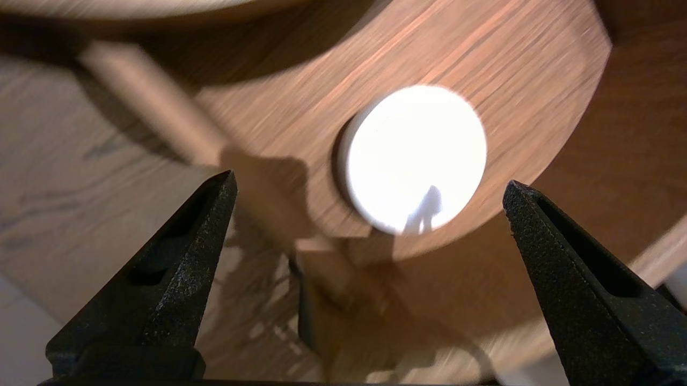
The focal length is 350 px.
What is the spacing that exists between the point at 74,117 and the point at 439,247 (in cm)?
75.9

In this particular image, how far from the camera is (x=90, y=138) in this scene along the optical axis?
2.279ft

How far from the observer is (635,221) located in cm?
19.4

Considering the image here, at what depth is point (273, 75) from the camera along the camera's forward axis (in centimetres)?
22.5

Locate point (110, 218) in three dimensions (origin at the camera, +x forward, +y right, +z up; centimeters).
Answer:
(72.7, -49.1, -4.8)

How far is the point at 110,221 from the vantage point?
728 mm

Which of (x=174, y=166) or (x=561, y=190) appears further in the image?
(x=174, y=166)

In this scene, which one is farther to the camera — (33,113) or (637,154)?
(33,113)

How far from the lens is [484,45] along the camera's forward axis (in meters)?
0.243

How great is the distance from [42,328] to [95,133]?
0.411 metres

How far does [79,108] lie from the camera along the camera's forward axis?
2.240ft

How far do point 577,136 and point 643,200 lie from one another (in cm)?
8.0

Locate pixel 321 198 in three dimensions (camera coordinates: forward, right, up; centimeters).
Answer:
(24.6, -1.7, -0.2)

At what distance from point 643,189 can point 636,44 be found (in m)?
0.113

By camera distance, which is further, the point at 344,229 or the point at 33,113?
the point at 33,113

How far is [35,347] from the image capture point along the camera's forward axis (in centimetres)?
66.1

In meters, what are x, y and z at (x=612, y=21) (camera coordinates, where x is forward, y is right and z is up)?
(0.253, 0.194, 0.126)

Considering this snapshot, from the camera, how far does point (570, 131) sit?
0.268m

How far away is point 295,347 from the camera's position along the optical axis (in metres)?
0.838
